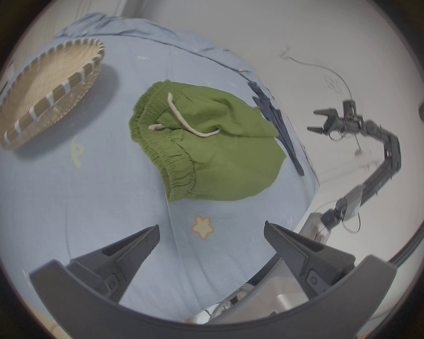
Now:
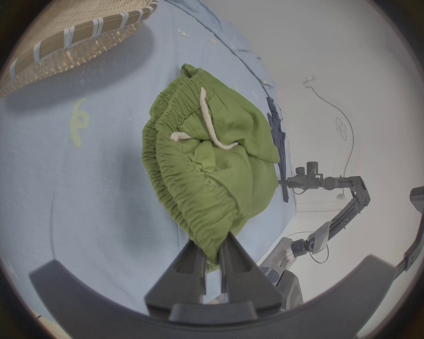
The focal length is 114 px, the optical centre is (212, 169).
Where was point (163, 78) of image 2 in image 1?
[133, 100]
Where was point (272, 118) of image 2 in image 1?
[259, 99]
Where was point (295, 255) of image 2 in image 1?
[329, 228]
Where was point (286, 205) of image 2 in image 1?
[303, 179]
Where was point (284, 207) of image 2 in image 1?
[302, 180]
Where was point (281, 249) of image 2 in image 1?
[312, 226]
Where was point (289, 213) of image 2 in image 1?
[309, 186]
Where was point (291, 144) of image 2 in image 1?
[291, 118]
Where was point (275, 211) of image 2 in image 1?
[292, 187]
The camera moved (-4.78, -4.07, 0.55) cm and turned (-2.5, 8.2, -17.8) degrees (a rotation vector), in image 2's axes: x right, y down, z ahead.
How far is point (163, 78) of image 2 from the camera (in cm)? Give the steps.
Match in image 1: (133, 100)
Lens distortion: too large to triangulate
Estimated depth ≈ 14.1 cm
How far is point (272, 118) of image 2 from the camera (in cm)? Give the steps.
Match in image 1: (259, 99)
Lens distortion: too large to triangulate
Estimated depth ≈ 61.7 cm
